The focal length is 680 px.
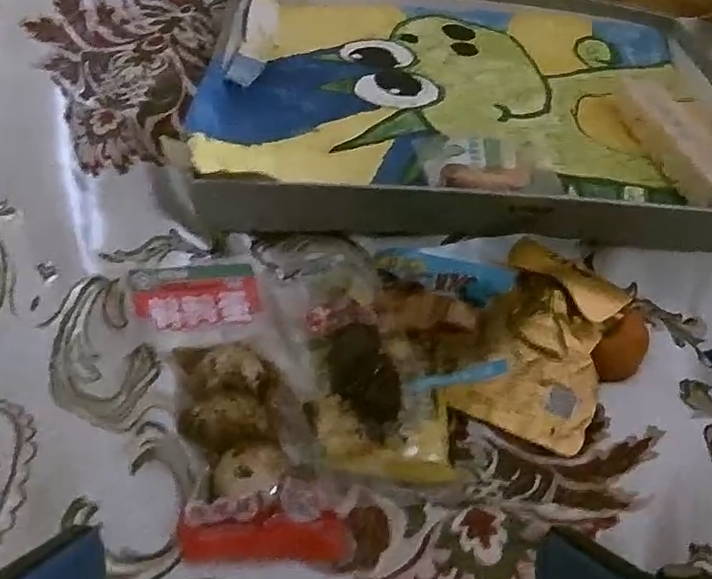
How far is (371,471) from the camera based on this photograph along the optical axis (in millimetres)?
238

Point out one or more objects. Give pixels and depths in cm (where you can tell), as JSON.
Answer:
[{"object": "grey tray", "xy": [498, 211], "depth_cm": 32.5}, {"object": "gold foil pouch", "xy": [553, 366], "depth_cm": 27.8}, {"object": "red-labelled clear bag", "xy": [225, 402]}]

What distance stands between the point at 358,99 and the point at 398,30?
9.7 cm

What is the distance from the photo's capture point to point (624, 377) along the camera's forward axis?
0.977ft

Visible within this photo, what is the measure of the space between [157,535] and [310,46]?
36.0cm

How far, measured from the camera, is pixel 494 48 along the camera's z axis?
0.468 metres

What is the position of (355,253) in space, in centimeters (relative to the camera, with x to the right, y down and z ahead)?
(0.0, -1.8, 33.1)

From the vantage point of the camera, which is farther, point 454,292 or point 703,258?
point 703,258

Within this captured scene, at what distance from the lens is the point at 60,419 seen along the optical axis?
9.40 inches

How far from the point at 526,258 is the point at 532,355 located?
0.179ft

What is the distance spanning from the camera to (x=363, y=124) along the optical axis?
1.313 feet

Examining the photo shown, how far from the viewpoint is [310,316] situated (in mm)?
294

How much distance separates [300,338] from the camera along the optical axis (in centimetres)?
28.5

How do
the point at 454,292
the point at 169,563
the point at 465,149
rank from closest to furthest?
the point at 169,563
the point at 454,292
the point at 465,149

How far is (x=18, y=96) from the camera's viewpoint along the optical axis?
32.9 cm

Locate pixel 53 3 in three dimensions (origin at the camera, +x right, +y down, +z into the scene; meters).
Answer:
(-0.192, -0.192, 0.380)

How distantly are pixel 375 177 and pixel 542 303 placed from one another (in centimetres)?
12.4

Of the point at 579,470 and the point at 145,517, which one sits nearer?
the point at 145,517
